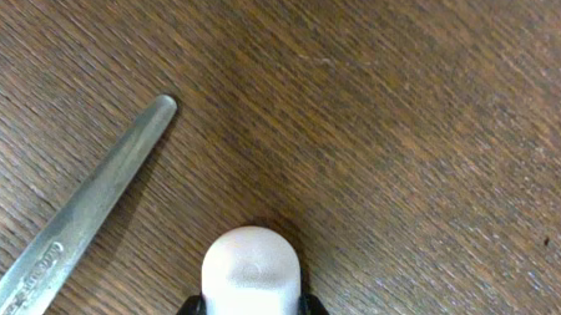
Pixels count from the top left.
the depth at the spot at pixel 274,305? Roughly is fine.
3 inches
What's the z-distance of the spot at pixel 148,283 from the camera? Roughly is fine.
4 inches
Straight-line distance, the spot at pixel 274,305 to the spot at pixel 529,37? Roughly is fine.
3 inches
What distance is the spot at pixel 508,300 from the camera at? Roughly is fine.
4 inches
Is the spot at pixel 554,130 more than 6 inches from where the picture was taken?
nope
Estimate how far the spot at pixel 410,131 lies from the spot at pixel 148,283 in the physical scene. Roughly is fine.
3 inches
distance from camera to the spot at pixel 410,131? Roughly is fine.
4 inches
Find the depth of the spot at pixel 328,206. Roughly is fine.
4 inches
